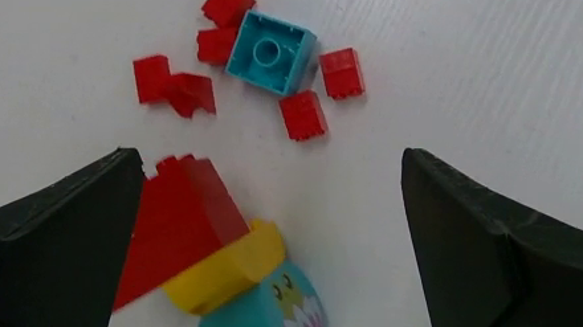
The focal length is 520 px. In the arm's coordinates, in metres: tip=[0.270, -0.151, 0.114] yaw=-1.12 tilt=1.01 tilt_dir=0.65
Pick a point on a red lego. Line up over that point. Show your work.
Red lego: at (302, 113)
Spot straight below the gripper: (340, 156)
Gap right in the image ≈ -0.014 m
Gap up in the image ≈ 0.019 m
Image right, in the arm's axes = (cos(yaw), sin(yaw)) = (cos(-1.12), sin(-1.12)) = (0.436, -0.900)
Image up, in the arm's axes = (-sin(yaw), cos(yaw)) = (0.900, 0.436)
Move = gap right * image right + gap up * image up = -0.014 * (0.436, -0.900) + 0.019 * (0.900, 0.436) = (0.011, 0.021) m
New position = tip + move = (0.270, -0.151) + (0.011, 0.021) = (0.281, -0.130) m
Length of the move = sqrt(0.011^2 + 0.021^2) = 0.024 m
Lined up before moving (within 0.02 m)? 0.024 >= 0.02, so no
